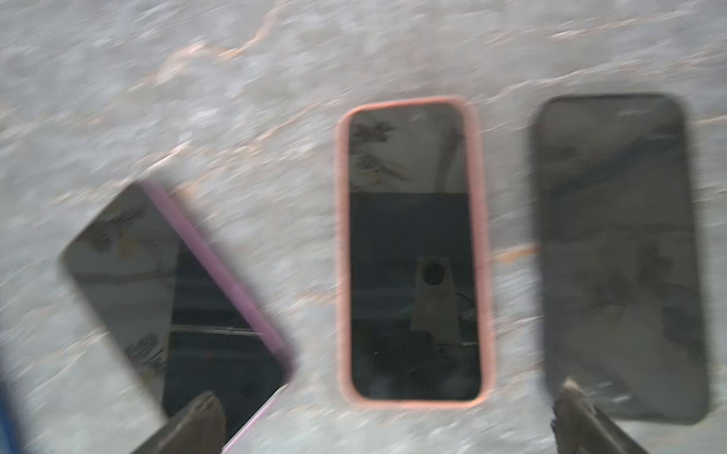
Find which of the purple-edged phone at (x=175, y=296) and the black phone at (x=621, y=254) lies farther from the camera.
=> The purple-edged phone
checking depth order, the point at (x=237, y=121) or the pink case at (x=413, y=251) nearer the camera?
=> The pink case at (x=413, y=251)
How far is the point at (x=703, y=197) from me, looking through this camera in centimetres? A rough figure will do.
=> Roughly 16 cm
